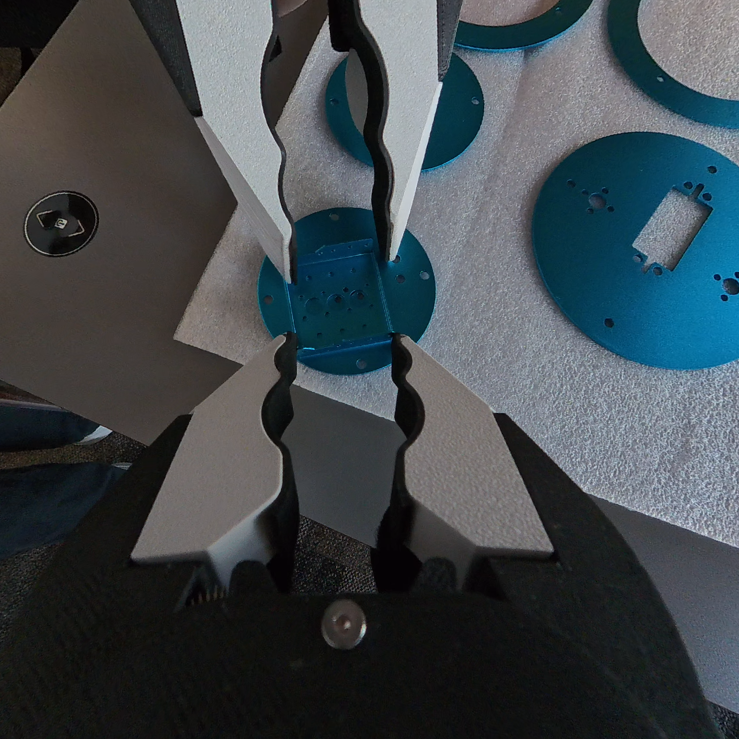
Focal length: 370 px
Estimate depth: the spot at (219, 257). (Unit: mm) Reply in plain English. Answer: The distance between the lens and the spot at (219, 257) is 165 millimeters.
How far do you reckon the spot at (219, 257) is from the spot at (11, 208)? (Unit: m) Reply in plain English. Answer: As the crow flies, the spot at (219, 257) to the spot at (11, 208) is 0.108 meters.
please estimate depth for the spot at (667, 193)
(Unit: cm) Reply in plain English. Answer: The z-distance from the camera to the spot at (667, 193) is 18.5 centimeters.
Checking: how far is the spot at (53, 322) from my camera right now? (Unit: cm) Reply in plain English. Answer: The distance from the camera to the spot at (53, 322) is 15.9 centimeters.
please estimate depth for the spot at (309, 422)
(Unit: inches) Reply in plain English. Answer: The spot at (309, 422) lies at roughly 6.2 inches from the camera.
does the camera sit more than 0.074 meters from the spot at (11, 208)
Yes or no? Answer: yes
